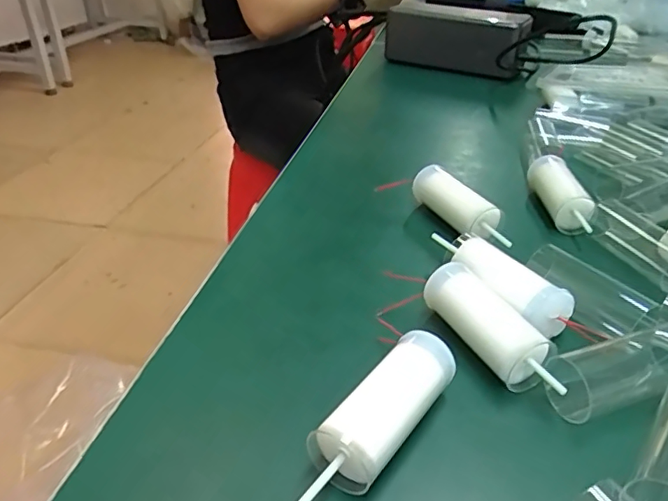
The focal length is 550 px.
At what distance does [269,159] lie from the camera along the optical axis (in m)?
1.045

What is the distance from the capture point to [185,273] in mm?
1515

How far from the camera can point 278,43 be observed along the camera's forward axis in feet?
3.305

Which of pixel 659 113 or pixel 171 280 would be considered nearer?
pixel 659 113

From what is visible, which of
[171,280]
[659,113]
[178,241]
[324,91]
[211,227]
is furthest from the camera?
[211,227]

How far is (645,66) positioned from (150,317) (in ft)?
3.963

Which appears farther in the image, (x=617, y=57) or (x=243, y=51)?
(x=243, y=51)

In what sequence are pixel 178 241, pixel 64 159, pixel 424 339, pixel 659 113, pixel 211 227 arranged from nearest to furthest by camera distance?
pixel 424 339, pixel 659 113, pixel 178 241, pixel 211 227, pixel 64 159

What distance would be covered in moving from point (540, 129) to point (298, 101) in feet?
2.233

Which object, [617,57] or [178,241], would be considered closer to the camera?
[617,57]

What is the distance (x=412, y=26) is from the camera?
0.520m

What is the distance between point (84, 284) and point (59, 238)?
0.281 m

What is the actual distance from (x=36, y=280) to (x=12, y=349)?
25.3 cm

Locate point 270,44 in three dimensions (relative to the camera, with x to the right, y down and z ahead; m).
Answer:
(-0.116, -0.376, 1.008)

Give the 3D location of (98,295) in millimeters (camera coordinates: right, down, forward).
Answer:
(-604, 116, 1439)

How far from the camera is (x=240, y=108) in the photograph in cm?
105.1

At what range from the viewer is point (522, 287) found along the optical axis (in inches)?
7.98

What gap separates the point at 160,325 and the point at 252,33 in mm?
749

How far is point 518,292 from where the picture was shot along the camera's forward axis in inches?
7.95

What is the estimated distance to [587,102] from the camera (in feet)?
1.330

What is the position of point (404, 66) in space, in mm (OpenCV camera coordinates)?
(70, -182, 541)

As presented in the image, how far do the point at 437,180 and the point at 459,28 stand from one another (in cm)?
29.8

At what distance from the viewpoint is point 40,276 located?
1536mm
